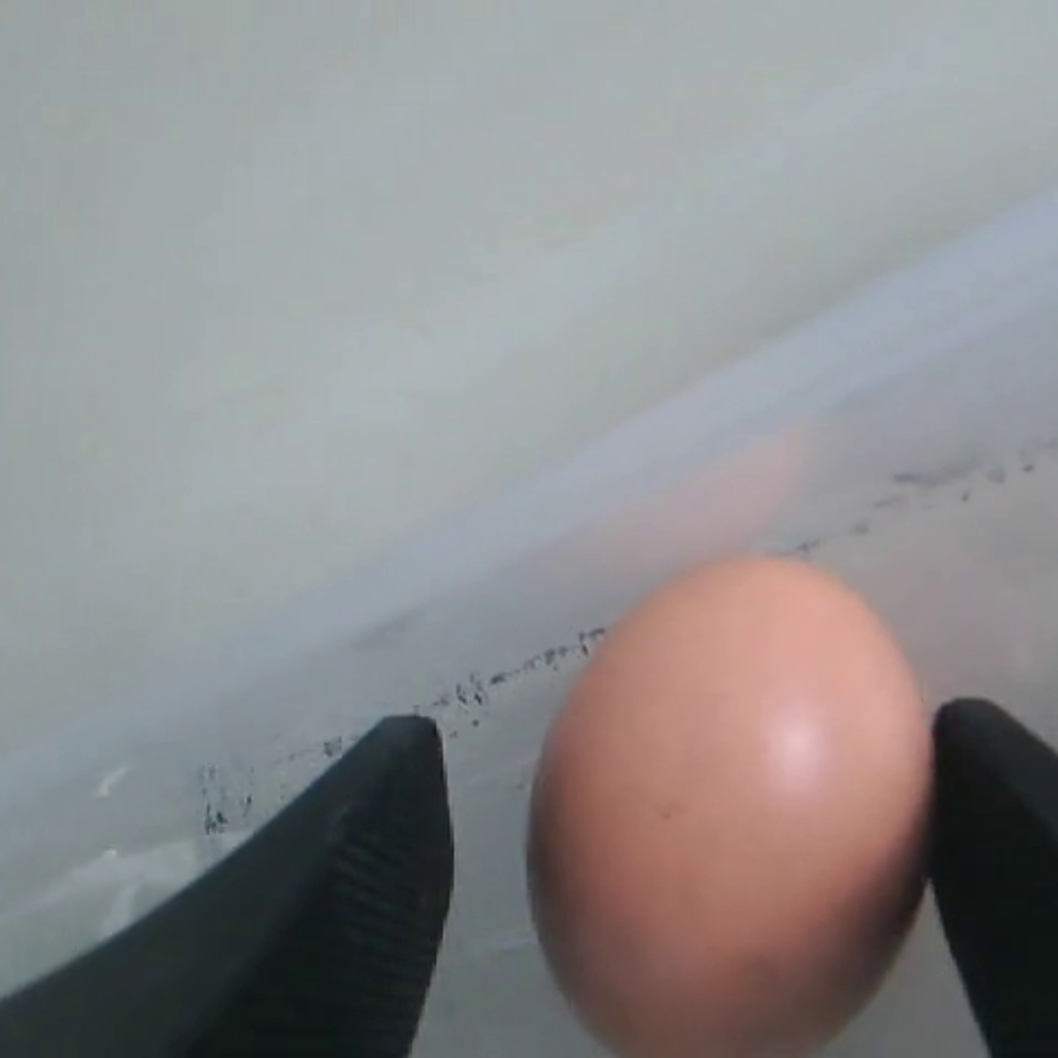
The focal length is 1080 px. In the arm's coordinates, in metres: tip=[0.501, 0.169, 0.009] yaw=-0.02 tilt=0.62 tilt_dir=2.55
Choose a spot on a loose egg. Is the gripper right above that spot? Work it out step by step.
Loose egg: pixel (732, 805)
Where the gripper would land: (687, 791)
Gap right in the image: about 0.012 m
Gap up in the image: about 0.004 m
Image right, in the arm's axes = (cos(yaw), sin(yaw)) = (cos(-0.02), sin(-0.02)) = (1.000, -0.020)
Image up, in the arm's axes = (-sin(yaw), cos(yaw)) = (0.020, 1.000)
Move = gap right * image right + gap up * image up = 0.012 * (1.000, -0.020) + 0.004 * (0.020, 1.000) = (0.012, 0.004) m
New position = tip + move = (0.501, 0.169) + (0.012, 0.004) = (0.513, 0.173) m
Length of the move = sqrt(0.012^2 + 0.004^2) = 0.013 m
Lined up (within 0.02 m)? 0.013 < 0.02, so yes
